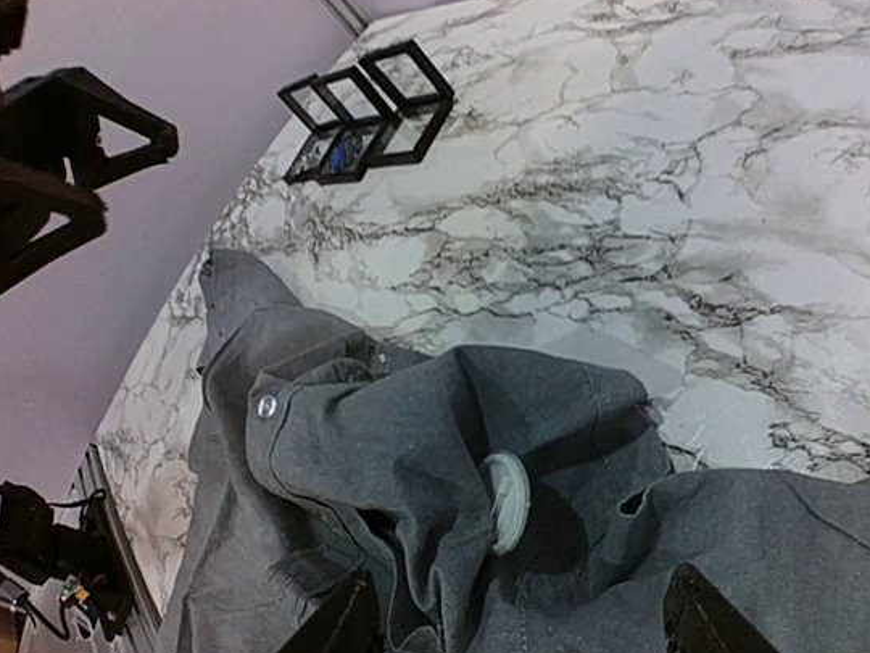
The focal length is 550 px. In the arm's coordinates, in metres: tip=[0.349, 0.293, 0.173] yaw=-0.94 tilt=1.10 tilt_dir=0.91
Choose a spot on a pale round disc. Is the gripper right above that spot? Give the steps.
Pale round disc: at (508, 499)
Going straight down, the gripper lands at: (687, 608)
Error right in the picture ≈ -0.048 m
Error up in the picture ≈ 0.044 m
Picture right, in the arm's axes = (cos(yaw), sin(yaw)) = (cos(-0.94), sin(-0.94)) = (0.590, -0.808)
Picture up, in the arm's axes = (-sin(yaw), cos(yaw)) = (0.808, 0.590)
Move = error right * picture right + error up * picture up = -0.048 * (0.590, -0.808) + 0.044 * (0.808, 0.590) = (0.007, 0.065) m
New position = tip + move = (0.349, 0.293) + (0.007, 0.065) = (0.356, 0.358) m
Distance to move = sqrt(0.007^2 + 0.065^2) = 0.065 m
Lined up (within 0.02 m)? 0.065 >= 0.02, so no
